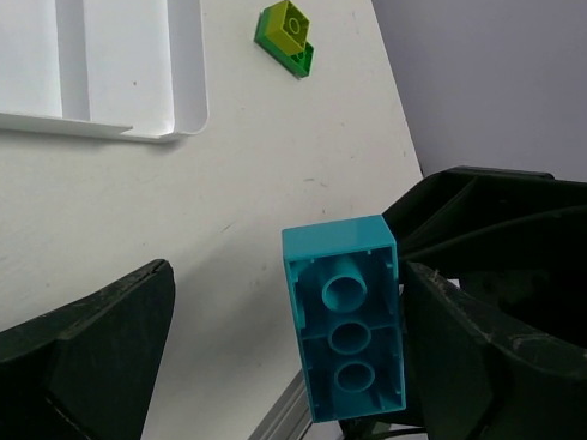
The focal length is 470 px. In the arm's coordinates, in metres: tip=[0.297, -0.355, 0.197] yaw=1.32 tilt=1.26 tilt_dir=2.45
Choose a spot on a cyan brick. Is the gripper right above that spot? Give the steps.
Cyan brick: pixel (343, 336)
Spot straight below the gripper: (286, 272)
Offset right in the image: about 0.011 m
Offset up in the image: about -0.020 m
Image right, in the arm's axes = (cos(yaw), sin(yaw)) = (cos(1.32), sin(1.32)) = (0.248, 0.969)
Image up, in the arm's axes = (-sin(yaw), cos(yaw)) = (-0.969, 0.248)
Move = offset right * image right + offset up * image up = 0.011 * (0.248, 0.969) + (-0.020) * (-0.969, 0.248) = (0.022, 0.006) m
New position = tip + move = (0.297, -0.355) + (0.022, 0.006) = (0.319, -0.349) m
Distance to move = sqrt(0.022^2 + 0.006^2) = 0.023 m
Lined up (within 0.02 m)? 0.023 >= 0.02, so no
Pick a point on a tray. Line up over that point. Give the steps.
Tray: pixel (1, 35)
Spot straight below the gripper: (286, 272)
Offset right in the image: about -0.032 m
Offset up in the image: about 0.129 m
Image right, in the arm's axes = (cos(yaw), sin(yaw)) = (cos(1.32), sin(1.32)) = (0.248, 0.969)
Image up, in the arm's axes = (-sin(yaw), cos(yaw)) = (-0.969, 0.248)
Move = offset right * image right + offset up * image up = -0.032 * (0.248, 0.969) + 0.129 * (-0.969, 0.248) = (-0.133, 0.001) m
New position = tip + move = (0.297, -0.355) + (-0.133, 0.001) = (0.164, -0.354) m
Distance to move = sqrt((-0.133)^2 + 0.001^2) = 0.133 m
Lined up before moving (within 0.02 m)? 0.133 >= 0.02, so no
